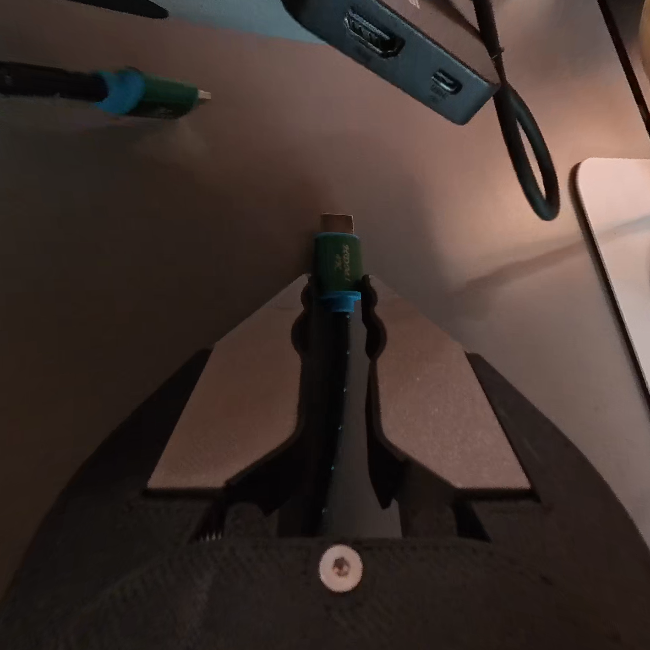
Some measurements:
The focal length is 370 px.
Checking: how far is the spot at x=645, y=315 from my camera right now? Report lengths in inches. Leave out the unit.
9.1
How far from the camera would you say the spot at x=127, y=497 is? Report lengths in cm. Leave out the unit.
6.4
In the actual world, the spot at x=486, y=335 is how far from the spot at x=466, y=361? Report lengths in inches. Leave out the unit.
4.1
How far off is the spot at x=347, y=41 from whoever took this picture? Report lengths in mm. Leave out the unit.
85
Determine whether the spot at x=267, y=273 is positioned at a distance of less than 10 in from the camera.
Yes
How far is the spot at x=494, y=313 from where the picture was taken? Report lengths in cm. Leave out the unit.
19.0
